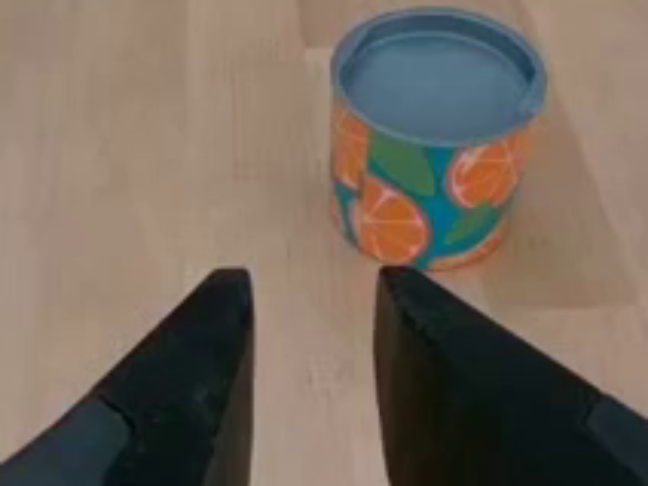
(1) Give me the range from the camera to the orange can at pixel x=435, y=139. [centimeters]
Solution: 29.3 centimeters
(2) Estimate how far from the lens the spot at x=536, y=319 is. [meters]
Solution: 0.315 meters
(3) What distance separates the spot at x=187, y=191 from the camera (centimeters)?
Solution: 34.2 centimeters
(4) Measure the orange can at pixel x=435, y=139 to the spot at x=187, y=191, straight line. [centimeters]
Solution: 9.4 centimeters
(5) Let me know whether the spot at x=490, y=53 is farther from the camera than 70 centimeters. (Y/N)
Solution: N
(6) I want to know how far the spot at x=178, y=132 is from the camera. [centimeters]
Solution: 36.1 centimeters
